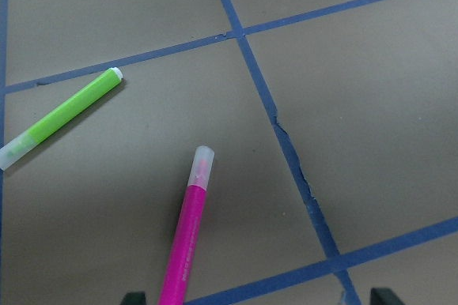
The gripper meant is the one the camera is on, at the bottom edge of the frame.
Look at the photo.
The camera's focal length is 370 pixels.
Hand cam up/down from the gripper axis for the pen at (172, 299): down
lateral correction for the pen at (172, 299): left: 49 millimetres
